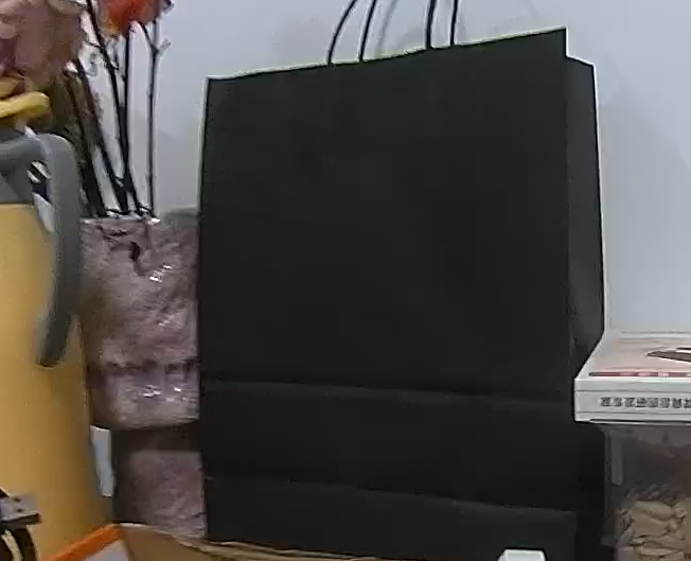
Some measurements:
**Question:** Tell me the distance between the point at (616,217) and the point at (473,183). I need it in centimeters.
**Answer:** I'd say 12.9 cm.

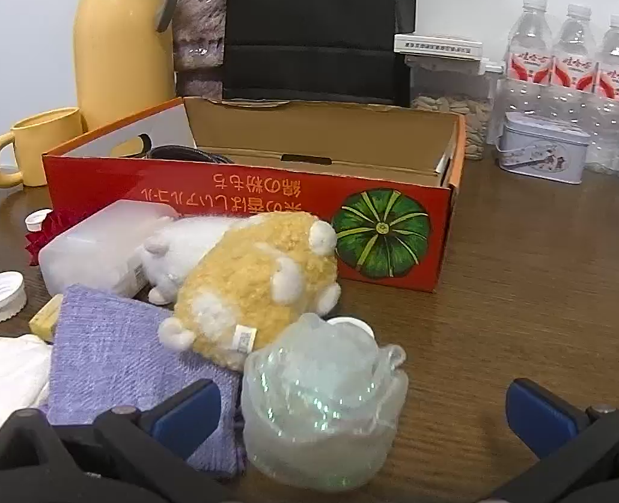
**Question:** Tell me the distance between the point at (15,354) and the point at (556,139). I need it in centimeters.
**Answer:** I'd say 54.1 cm.

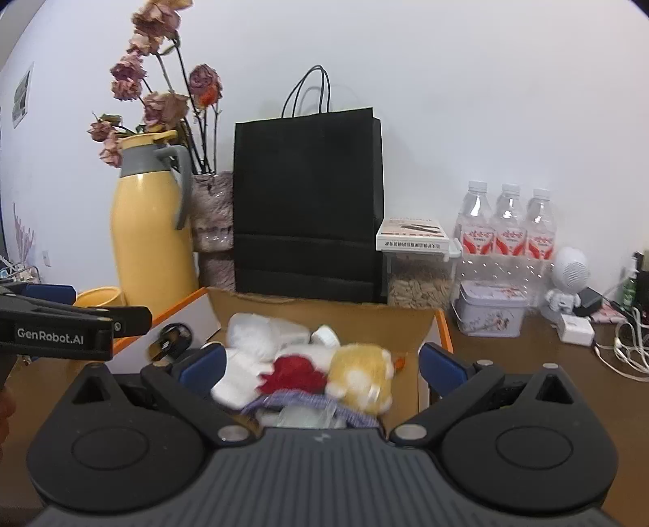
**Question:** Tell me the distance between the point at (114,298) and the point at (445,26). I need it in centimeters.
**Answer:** I'd say 72.7 cm.

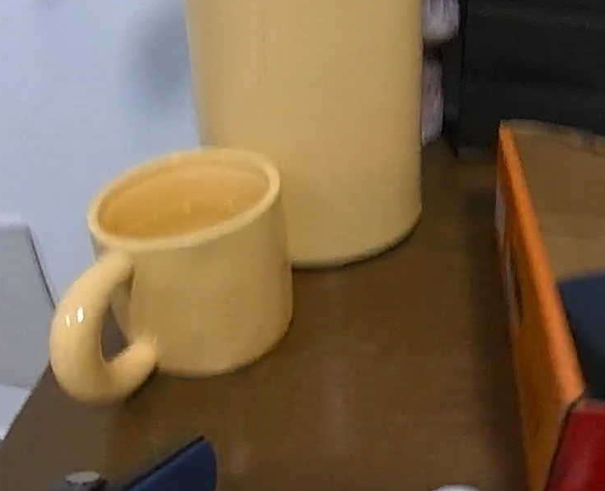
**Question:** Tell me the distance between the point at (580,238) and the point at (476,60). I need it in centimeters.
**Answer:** I'd say 16.7 cm.

